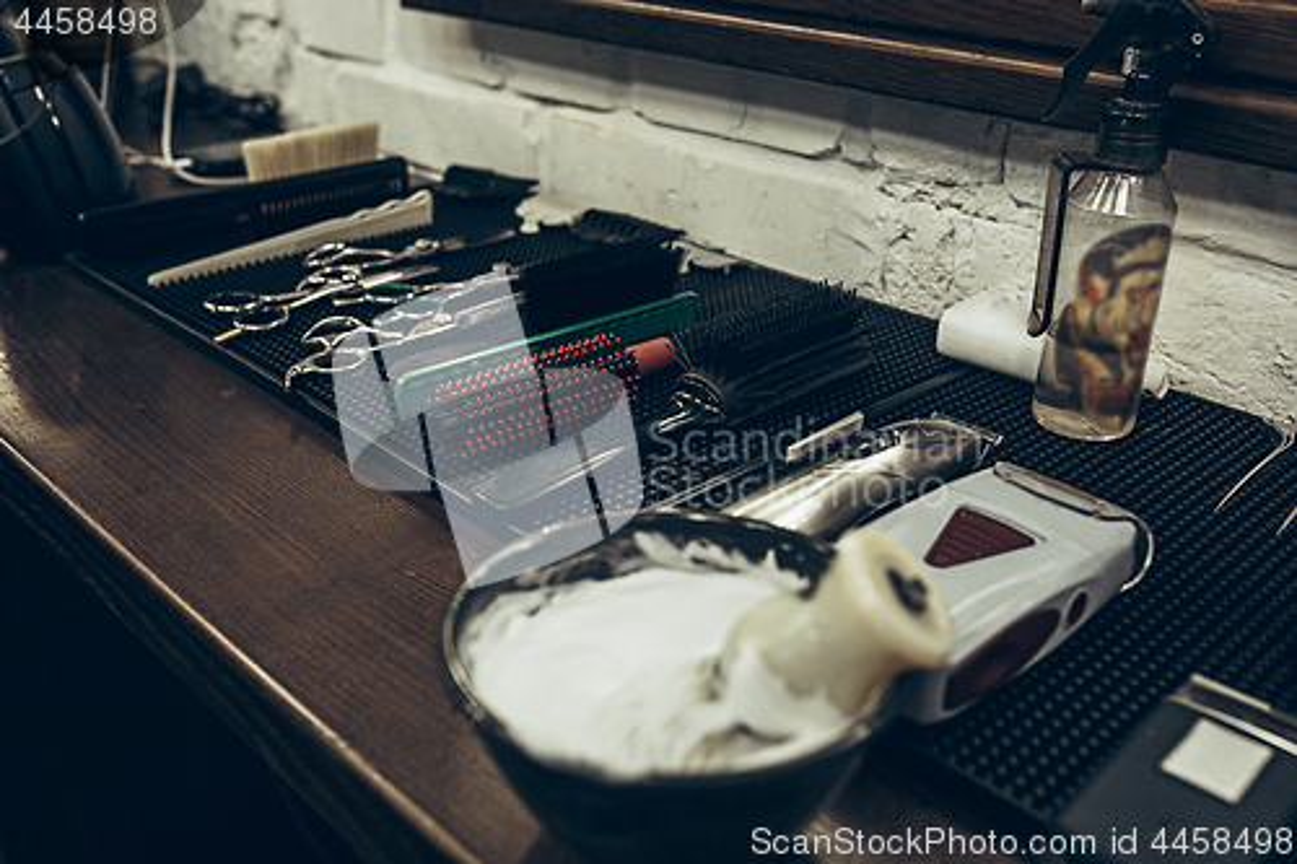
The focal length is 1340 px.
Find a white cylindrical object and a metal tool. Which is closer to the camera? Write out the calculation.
White cylindrical object: pixel (1010, 341), depth ≈ 71.3 cm
Metal tool: pixel (312, 294), depth ≈ 79.2 cm
Compare the depths: 71.3 < 79.2
Closer: white cylindrical object
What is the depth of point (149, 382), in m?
0.729
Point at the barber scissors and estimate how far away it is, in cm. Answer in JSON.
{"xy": [403, 255], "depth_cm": 84.7}
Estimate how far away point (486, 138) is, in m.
1.076
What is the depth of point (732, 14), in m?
0.838
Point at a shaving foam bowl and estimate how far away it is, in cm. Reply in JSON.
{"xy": [654, 797], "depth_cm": 40.9}
